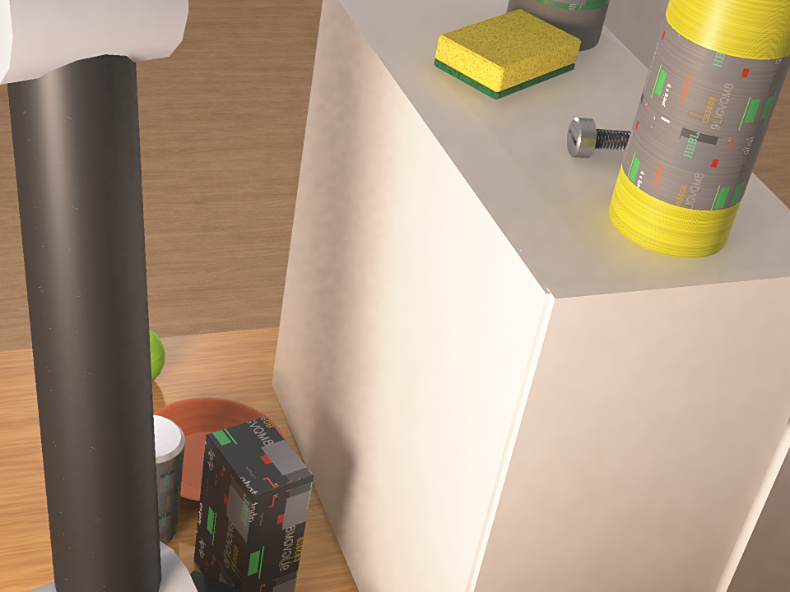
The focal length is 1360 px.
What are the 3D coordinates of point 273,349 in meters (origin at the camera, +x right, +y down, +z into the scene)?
(-0.141, 0.063, 1.574)

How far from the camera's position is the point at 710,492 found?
3.538ft

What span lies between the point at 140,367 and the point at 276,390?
22.57 inches

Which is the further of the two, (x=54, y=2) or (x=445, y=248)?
(x=445, y=248)

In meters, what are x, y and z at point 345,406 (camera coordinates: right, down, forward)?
(-0.047, 0.105, 1.291)

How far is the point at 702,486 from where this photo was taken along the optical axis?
1.070 meters

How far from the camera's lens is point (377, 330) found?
119.2 centimetres

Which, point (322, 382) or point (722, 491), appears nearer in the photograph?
point (722, 491)

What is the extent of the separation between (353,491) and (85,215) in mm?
514

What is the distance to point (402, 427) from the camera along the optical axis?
1153mm

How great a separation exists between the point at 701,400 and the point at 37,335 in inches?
18.85

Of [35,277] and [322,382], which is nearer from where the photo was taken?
[35,277]

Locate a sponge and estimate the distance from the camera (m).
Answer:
(506,53), 1.111 m

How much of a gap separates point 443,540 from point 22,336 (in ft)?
5.963

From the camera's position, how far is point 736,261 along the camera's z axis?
959 mm

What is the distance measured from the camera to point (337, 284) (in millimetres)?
1281

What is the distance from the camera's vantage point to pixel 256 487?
1158 millimetres

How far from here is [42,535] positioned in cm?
129.3
